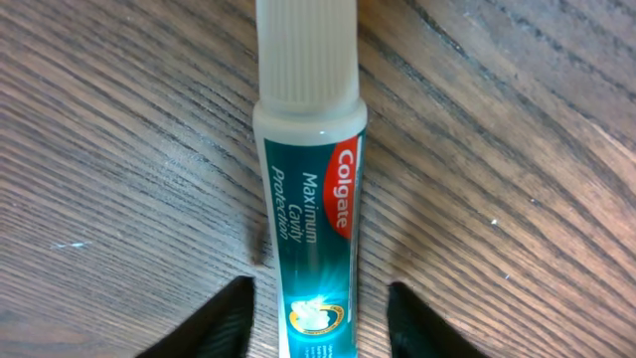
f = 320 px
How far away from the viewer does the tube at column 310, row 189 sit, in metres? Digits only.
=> 0.064
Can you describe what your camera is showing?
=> A Colgate toothpaste tube with a white cap lies on a wood-grain surface, with two blurry dark gripper fingertips at the bottom of the view on either side of it.
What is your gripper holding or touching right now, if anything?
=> Nothing that can be seen
